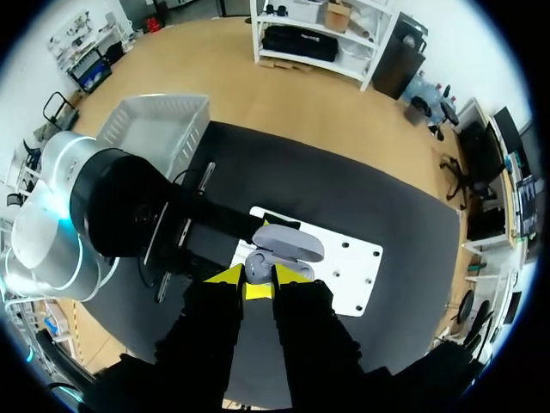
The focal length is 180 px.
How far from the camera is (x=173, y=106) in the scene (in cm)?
38.3

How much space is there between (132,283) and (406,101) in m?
2.69

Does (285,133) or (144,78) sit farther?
(144,78)

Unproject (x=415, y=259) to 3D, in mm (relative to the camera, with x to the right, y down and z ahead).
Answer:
(377, 147, 320)

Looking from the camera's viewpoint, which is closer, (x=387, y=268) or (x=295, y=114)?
(x=387, y=268)

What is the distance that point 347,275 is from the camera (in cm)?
31.4

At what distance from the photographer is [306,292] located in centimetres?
8.1

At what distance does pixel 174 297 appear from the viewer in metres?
0.31

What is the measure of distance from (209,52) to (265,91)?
1150mm

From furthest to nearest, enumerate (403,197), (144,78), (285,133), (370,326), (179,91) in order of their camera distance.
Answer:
1. (144,78)
2. (179,91)
3. (285,133)
4. (403,197)
5. (370,326)

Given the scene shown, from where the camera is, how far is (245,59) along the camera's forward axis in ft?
5.04

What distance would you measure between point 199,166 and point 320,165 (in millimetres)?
267

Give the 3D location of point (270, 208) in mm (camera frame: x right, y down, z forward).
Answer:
(11, 16, 360)

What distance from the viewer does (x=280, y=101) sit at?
4.471 ft

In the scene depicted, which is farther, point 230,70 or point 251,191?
point 230,70

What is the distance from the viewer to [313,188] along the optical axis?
37.0 cm

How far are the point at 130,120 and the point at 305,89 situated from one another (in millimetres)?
1480

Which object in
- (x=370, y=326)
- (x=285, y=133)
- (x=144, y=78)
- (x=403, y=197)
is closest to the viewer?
(x=370, y=326)

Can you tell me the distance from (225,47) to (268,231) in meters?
2.49

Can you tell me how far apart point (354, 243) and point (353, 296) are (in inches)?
4.37

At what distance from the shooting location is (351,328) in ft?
0.94

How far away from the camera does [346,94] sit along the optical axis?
55.44 inches

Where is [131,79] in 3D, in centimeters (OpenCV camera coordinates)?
(-185.5, -168.2, 158.0)
